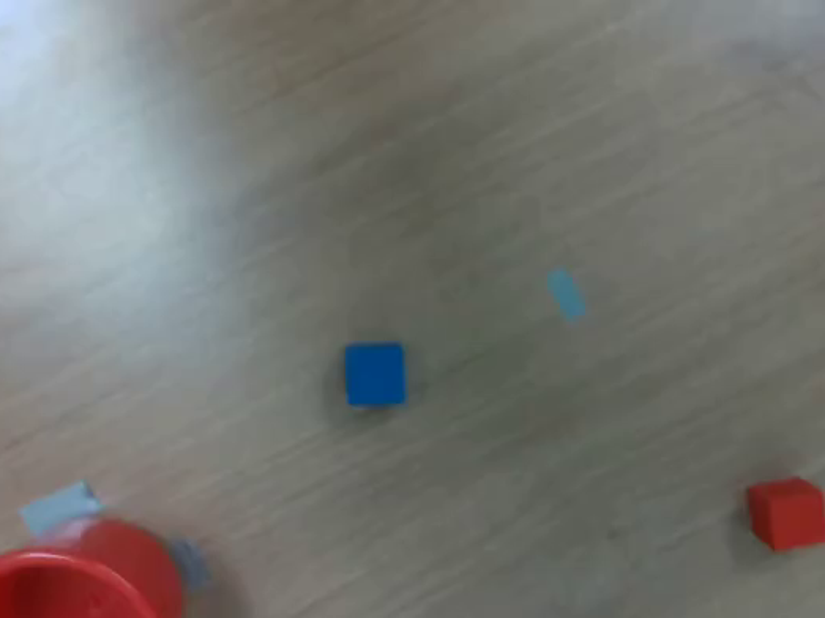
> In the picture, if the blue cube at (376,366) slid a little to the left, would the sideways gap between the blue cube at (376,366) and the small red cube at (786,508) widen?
Yes.
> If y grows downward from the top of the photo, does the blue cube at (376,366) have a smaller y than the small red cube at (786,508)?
Yes.
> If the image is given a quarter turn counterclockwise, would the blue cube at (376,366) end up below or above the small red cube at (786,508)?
Below.
